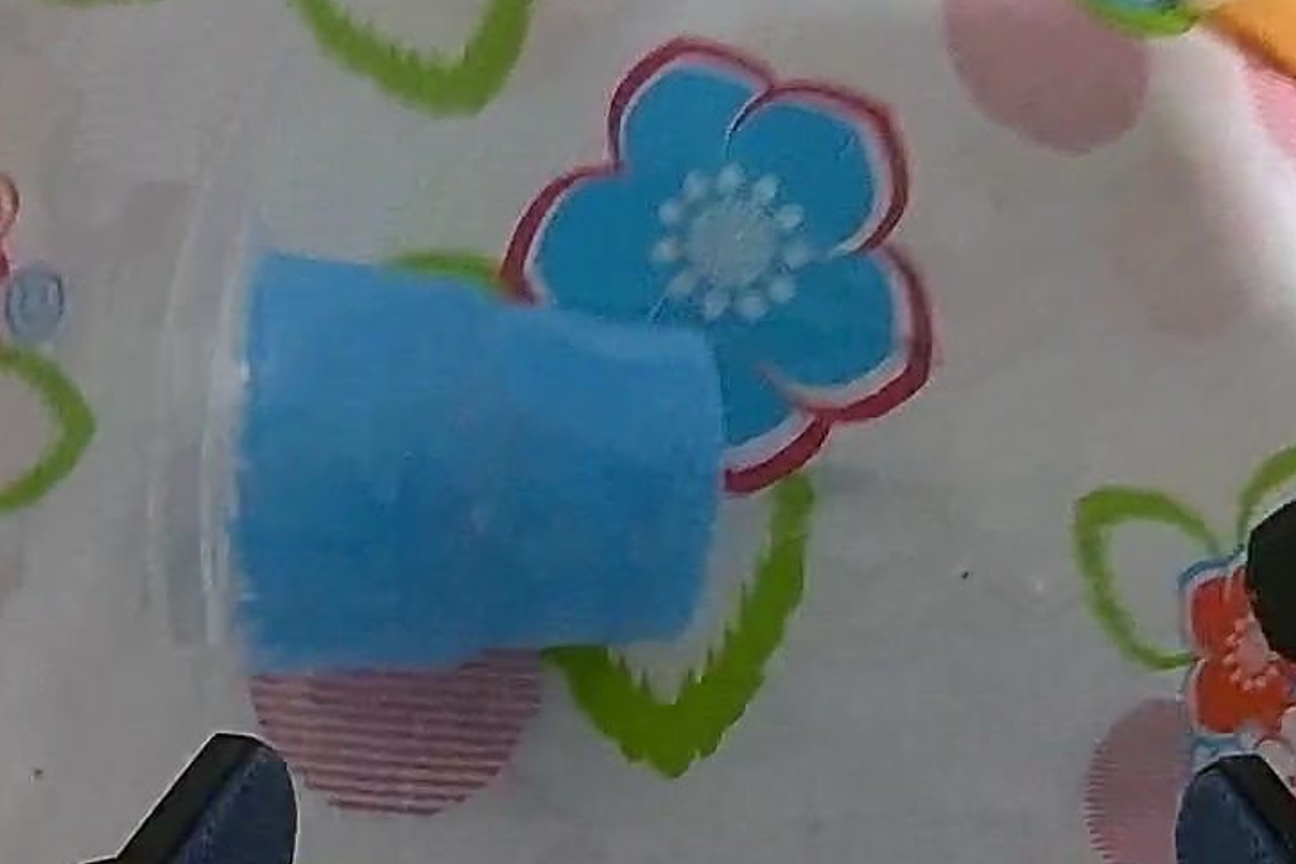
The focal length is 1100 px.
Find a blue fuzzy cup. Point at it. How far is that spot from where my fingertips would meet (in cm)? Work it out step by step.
Where the fingertips would meet: at (725, 721), depth: about 13.1 cm
Blue fuzzy cup: at (463, 474), depth: about 14.5 cm
Forward = object depth - fingertip depth = 14.5 - 13.1 = 1.4 cm
Right of the fingertips: about -3.5 cm
Down from the fingertips: about -2.9 cm
Straight-line distance = sqrt(forward^2 + right^2 + down^2) = sqrt(1.4^2 + (-3.5)^2 + (-2.9)^2) = 4.8 cm
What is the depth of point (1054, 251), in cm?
23.4
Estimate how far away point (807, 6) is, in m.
0.240
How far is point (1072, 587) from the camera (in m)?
0.218
